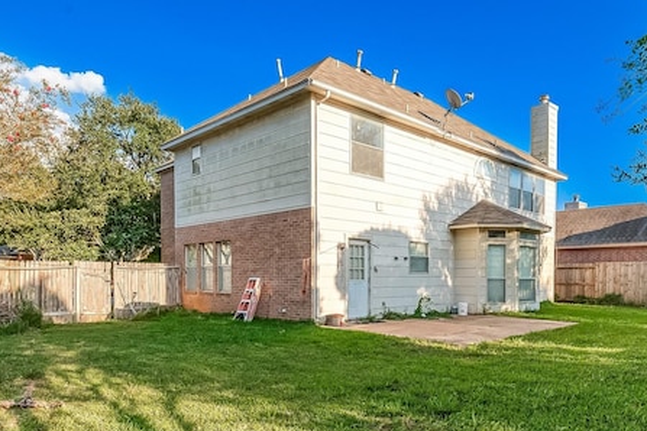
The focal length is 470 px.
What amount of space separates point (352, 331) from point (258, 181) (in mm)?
4929

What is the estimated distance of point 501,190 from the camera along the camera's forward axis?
608 inches

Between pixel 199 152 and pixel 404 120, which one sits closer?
pixel 404 120

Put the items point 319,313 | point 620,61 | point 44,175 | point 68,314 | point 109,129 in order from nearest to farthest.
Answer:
point 620,61, point 319,313, point 68,314, point 44,175, point 109,129

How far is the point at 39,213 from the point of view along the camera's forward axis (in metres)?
24.9

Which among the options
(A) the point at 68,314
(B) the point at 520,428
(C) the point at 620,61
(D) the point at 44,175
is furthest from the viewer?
(D) the point at 44,175

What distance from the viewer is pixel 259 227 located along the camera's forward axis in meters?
12.2

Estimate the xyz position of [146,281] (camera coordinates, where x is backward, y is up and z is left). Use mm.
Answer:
(-14590, -1939, 5174)

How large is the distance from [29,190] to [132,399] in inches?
790

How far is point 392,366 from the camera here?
6.05 meters

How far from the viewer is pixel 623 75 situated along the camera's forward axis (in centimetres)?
558

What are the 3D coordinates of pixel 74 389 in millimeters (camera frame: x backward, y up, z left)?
(-5266, -1826, 2586)

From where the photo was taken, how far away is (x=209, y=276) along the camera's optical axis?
14.3m

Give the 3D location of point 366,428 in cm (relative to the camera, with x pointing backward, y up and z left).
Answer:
(-372, -168, -35)

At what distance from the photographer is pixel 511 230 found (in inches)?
520

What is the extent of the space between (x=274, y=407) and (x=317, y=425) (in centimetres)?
69

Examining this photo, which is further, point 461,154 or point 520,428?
point 461,154

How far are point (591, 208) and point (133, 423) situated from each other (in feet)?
93.5

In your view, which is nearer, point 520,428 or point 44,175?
point 520,428

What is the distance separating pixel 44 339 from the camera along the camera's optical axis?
31.0 ft

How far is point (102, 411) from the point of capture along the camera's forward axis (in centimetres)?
441

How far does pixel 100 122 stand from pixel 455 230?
72.4 ft

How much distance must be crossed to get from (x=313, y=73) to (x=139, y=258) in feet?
62.0
